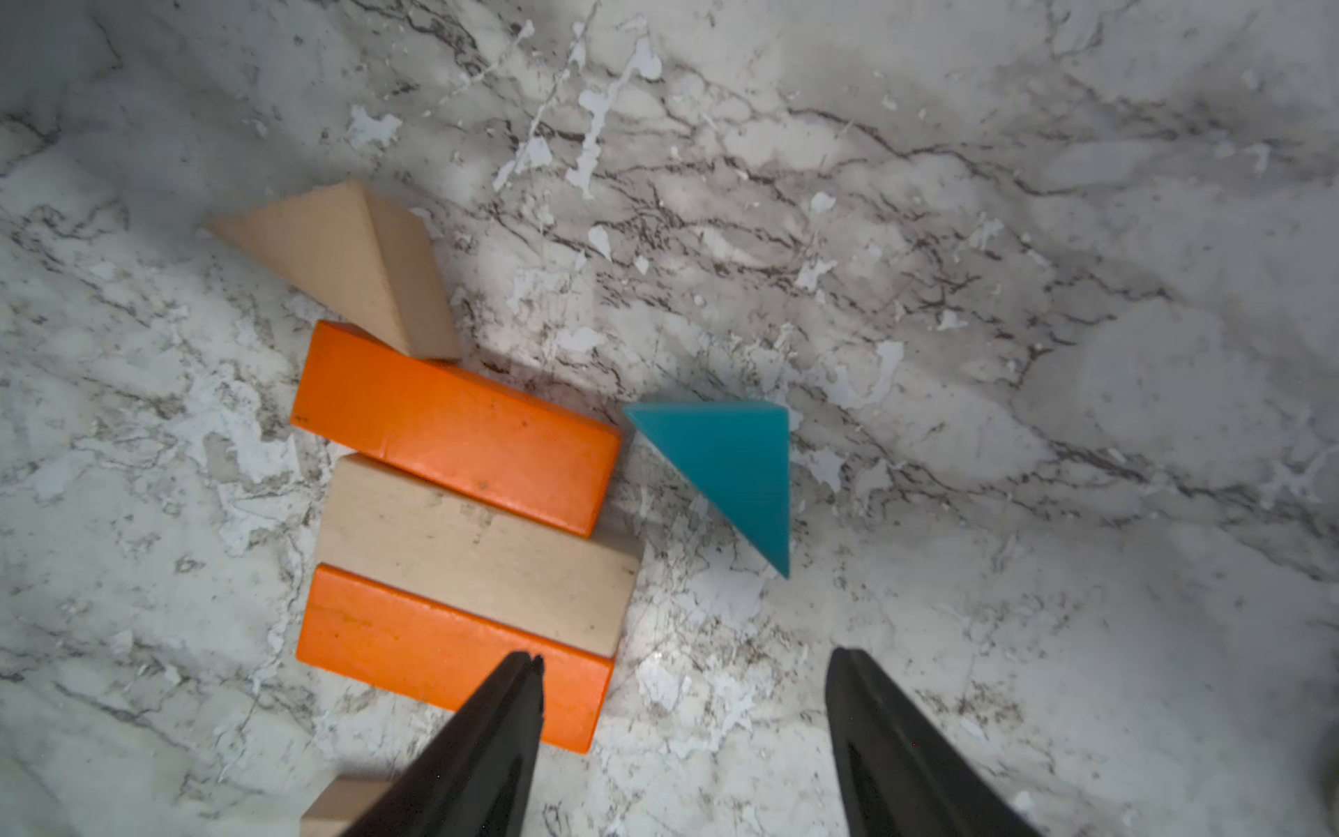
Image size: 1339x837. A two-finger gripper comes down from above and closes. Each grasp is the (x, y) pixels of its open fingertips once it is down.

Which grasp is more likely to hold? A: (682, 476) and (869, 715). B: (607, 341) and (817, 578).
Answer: B

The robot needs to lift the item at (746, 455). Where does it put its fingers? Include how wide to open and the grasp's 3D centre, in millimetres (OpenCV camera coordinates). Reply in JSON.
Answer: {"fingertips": [[671, 506], [796, 371]], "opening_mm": 50, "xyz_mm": [17, 6, 134]}

